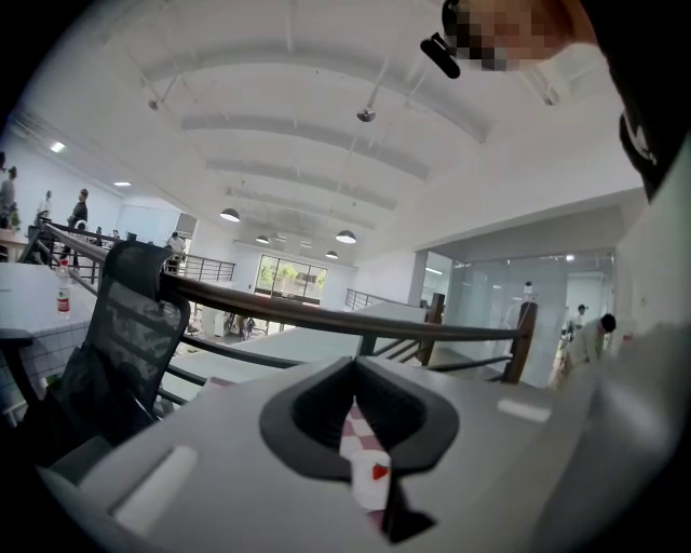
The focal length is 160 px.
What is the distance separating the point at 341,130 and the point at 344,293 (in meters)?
4.556

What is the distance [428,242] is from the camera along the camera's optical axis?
2.783 m

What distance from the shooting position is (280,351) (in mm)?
1710

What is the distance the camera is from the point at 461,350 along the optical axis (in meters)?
3.402

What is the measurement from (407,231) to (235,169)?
4.594 m

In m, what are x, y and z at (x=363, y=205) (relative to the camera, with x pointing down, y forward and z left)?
(-1.966, 4.312, -0.422)

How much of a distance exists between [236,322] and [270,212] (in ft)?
13.704

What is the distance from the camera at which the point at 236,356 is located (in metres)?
0.493

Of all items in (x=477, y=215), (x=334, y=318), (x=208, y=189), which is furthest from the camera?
(x=208, y=189)

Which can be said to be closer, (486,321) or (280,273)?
(486,321)

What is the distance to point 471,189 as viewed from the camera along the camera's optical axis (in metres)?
1.875

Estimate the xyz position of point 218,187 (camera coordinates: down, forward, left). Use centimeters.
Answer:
(-272.7, 385.0, 395.8)

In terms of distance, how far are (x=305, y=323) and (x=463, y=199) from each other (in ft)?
8.965

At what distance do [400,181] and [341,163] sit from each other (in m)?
1.358

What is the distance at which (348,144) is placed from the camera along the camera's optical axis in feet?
8.276

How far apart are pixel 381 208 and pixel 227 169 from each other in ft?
14.141

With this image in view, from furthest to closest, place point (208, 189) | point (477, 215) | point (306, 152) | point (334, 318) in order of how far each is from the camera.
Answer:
point (208, 189) → point (306, 152) → point (477, 215) → point (334, 318)

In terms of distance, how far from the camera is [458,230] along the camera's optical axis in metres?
2.088

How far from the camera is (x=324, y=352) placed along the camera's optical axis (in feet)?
5.893

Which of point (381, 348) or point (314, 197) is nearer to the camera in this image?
point (381, 348)

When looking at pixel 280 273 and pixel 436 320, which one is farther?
pixel 280 273

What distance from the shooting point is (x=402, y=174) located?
3046 mm

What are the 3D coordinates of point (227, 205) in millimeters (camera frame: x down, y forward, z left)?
(-2377, 4498, 4057)
